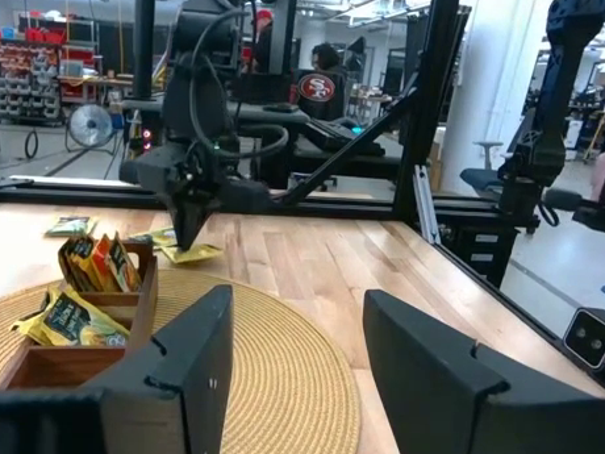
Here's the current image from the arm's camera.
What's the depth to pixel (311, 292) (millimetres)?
490 millimetres from the camera.
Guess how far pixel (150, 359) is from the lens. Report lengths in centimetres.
7 centimetres from the camera.
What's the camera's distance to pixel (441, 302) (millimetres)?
499 millimetres or so.
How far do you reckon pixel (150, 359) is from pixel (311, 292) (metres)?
They're about 0.43 metres apart.
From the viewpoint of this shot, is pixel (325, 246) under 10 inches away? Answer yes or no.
no
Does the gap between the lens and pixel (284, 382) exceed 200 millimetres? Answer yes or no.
yes
